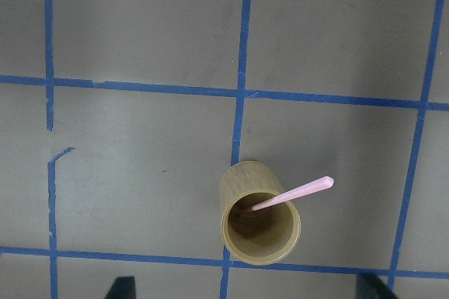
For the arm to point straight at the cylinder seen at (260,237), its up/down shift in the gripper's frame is 7.2 cm down.
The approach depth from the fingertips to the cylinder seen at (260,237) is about 26.2 cm.
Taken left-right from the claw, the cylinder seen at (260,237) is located 3.9 cm to the right.
